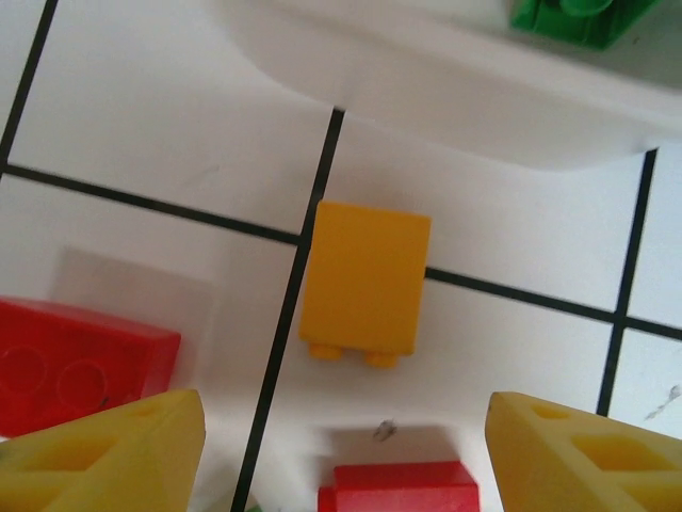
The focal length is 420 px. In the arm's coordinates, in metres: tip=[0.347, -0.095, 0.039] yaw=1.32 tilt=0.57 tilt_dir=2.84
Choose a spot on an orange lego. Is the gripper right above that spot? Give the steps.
Orange lego: pixel (364, 280)
Going straight down, the gripper lands at: (340, 384)
Gap right in the image ≈ 0.007 m
Gap up in the image ≈ 0.031 m
Image right, in the arm's axes = (cos(yaw), sin(yaw)) = (cos(1.32), sin(1.32)) = (0.248, 0.969)
Image up, in the arm's axes = (-sin(yaw), cos(yaw)) = (-0.969, 0.248)
Move = gap right × image right + gap up × image up = 0.007 × (0.248, 0.969) + 0.031 × (-0.969, 0.248) = (-0.028, 0.014) m
Target = tip + move = (0.347, -0.095) + (-0.028, 0.014) = (0.319, -0.081) m
Distance to move = √((-0.028)² + 0.014²) = 0.031 m
Lined up (within 0.02 m)? 0.031 ≥ 0.02, so no
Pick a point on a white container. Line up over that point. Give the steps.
White container: pixel (426, 96)
Going straight down, the gripper lands at: (340, 384)
Gap right in the image ≈ 0.018 m
Gap up in the image ≈ 0.071 m
Image right, in the arm's axes = (cos(yaw), sin(yaw)) = (cos(1.32), sin(1.32)) = (0.248, 0.969)
Image up, in the arm's axes = (-sin(yaw), cos(yaw)) = (-0.969, 0.248)
Move = gap right × image right + gap up × image up = 0.018 × (0.248, 0.969) + 0.071 × (-0.969, 0.248) = (-0.064, 0.035) m
Target = tip + move = (0.347, -0.095) + (-0.064, 0.035) = (0.283, -0.060) m
Distance to move = √((-0.064)² + 0.035²) = 0.073 m
Lined up before moving (within 0.02 m)? 0.073 ≥ 0.02, so no
